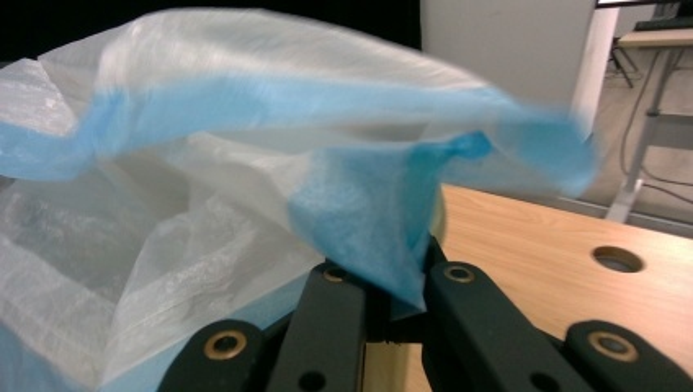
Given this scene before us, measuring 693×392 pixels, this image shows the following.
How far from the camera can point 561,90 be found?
1555 millimetres

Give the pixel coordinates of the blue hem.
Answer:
(368, 213)

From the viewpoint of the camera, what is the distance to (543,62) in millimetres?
1548

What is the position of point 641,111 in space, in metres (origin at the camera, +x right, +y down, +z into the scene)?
(2.156, -0.608, 2.569)

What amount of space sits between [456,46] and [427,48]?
16.0 centimetres

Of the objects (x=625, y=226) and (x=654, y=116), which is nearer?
(x=625, y=226)

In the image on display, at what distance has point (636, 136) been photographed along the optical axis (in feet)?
7.227

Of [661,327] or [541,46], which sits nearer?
[661,327]

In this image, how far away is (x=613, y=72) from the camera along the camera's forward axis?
3595mm

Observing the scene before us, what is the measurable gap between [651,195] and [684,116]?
0.386 metres

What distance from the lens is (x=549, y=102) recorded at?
159.9 cm

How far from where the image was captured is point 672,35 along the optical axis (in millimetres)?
1139

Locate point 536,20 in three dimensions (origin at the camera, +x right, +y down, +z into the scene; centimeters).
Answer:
(81.1, -74.2, 149.5)

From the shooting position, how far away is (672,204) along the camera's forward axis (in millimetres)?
1551

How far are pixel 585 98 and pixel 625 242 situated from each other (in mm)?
1653

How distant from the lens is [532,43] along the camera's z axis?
154.4 centimetres

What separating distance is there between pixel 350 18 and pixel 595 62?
1214 millimetres

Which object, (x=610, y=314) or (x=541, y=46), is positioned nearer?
(x=610, y=314)
